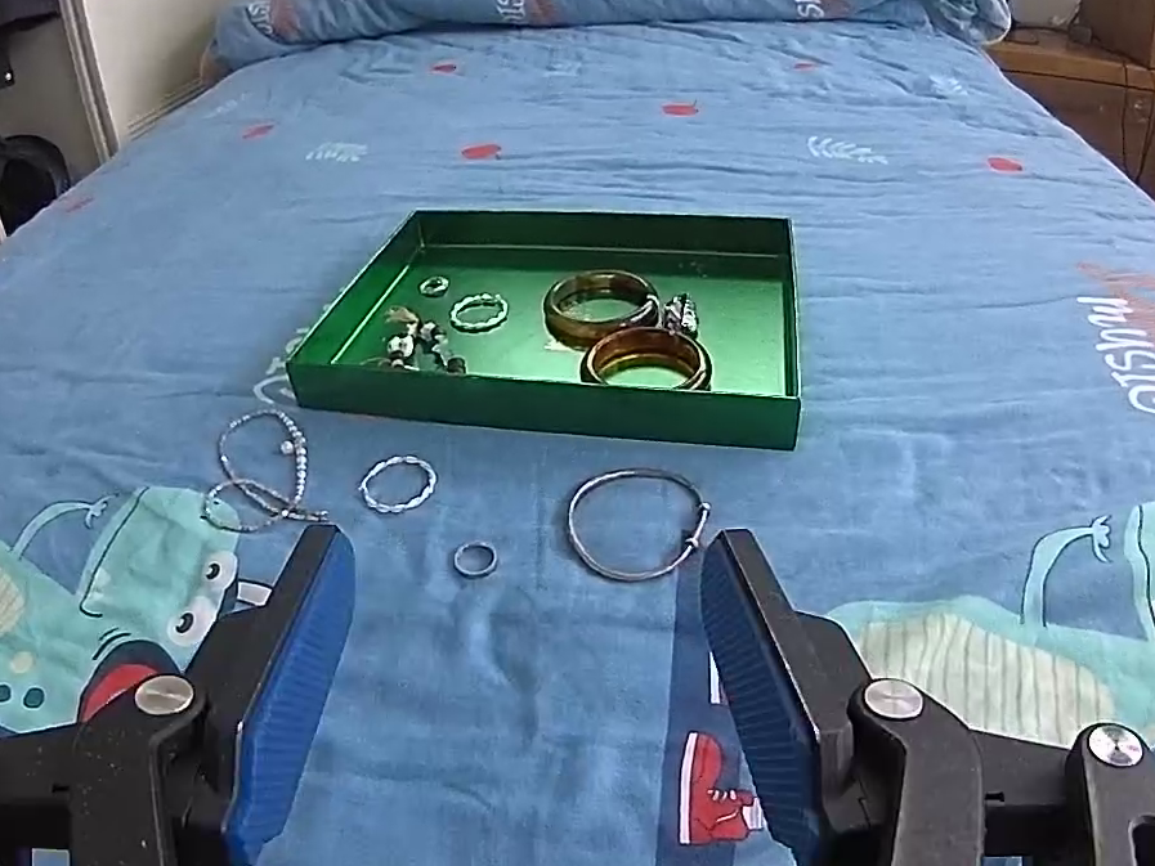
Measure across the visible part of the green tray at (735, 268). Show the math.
True size ~ 31.1 cm
Opposite edges: (328, 308), (797, 335)
Size in the image = sqrt((797 - 328)**2 + (335 - 308)**2) = 470 px
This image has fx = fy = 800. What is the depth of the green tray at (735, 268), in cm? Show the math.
Depth = focal length * true size / size in the image = 800 * 31.1 / 470 = 52.9 cm
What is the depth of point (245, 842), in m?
0.064
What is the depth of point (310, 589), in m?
0.102
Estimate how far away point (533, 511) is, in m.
0.391
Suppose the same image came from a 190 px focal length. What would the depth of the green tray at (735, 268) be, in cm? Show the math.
Depth = focal length * true size / size in the image = 190 * 31.1 / 470 = 12.6 cm
